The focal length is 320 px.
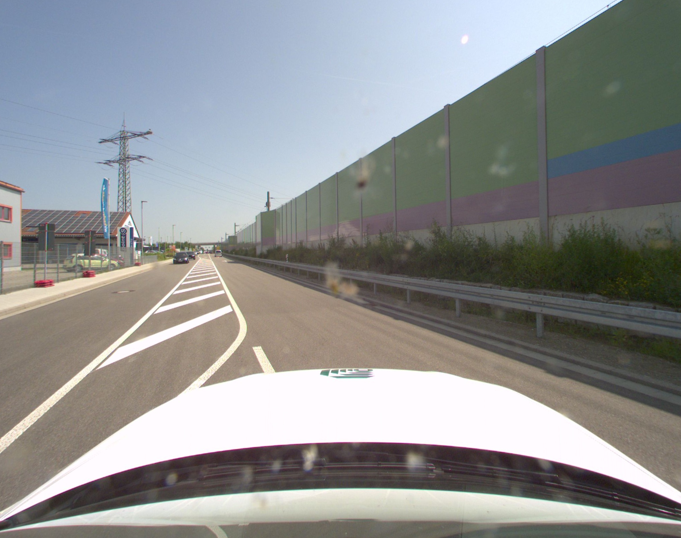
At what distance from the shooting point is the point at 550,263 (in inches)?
286

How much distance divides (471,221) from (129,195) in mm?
82283

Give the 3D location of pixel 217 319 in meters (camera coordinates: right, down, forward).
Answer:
(-2.79, 1.12, 7.43)

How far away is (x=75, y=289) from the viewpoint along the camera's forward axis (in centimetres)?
1462

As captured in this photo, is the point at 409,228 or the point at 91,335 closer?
the point at 91,335

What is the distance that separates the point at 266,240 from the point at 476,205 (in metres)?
36.3

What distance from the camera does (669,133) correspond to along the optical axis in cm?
621

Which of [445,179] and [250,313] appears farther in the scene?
[445,179]

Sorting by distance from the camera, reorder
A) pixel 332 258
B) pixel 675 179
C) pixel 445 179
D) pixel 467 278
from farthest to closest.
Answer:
pixel 332 258 > pixel 445 179 > pixel 467 278 > pixel 675 179

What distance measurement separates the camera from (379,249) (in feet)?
48.2

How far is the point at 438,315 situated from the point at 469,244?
3.65 meters

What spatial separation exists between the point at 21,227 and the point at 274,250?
23791 mm

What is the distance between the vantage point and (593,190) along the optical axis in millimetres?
7519

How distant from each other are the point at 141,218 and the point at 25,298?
97.6 ft

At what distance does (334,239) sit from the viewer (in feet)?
71.2

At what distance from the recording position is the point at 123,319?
783 centimetres

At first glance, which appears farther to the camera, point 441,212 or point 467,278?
point 441,212

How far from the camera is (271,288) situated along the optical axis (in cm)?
1349

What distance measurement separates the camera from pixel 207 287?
46.1 ft

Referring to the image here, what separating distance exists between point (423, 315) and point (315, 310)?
9.01 ft

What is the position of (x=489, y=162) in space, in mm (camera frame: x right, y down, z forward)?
(4841, -3434, 10265)

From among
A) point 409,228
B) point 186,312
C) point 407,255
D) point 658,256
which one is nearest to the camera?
point 658,256

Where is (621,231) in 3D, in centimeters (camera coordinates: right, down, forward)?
(624, -84, 708)
